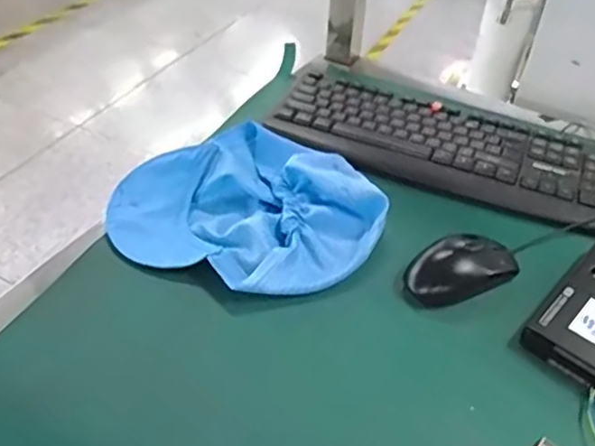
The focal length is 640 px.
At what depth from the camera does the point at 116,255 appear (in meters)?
0.569

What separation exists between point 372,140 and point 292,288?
0.748 feet

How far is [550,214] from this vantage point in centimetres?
63.6

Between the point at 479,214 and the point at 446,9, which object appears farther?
the point at 446,9

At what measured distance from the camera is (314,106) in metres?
0.749

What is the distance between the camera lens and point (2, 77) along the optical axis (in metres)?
2.163

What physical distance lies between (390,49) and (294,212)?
205.7cm

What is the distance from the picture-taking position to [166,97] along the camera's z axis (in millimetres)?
2335

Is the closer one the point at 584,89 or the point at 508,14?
the point at 584,89

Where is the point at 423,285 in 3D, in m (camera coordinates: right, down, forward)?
(0.111, 0.056, 0.559)

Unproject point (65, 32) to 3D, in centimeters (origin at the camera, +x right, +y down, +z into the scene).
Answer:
(-84.4, -69.7, 236.6)

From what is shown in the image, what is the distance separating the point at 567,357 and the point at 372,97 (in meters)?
0.396

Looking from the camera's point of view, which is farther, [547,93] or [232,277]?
[547,93]

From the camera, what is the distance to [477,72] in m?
2.039

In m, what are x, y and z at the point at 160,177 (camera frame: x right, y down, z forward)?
(-0.135, -0.045, 0.639)

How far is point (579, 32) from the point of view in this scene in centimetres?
84.6

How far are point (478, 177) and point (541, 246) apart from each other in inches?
4.07

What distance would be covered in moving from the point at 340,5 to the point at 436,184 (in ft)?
1.085

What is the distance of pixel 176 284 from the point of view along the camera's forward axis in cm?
55.7

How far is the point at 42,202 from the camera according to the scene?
5.792ft

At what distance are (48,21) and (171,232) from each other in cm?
214.5

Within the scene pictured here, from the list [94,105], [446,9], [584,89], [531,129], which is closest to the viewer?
[531,129]

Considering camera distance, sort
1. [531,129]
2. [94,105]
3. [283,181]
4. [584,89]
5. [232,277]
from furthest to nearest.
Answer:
1. [94,105]
2. [584,89]
3. [531,129]
4. [283,181]
5. [232,277]
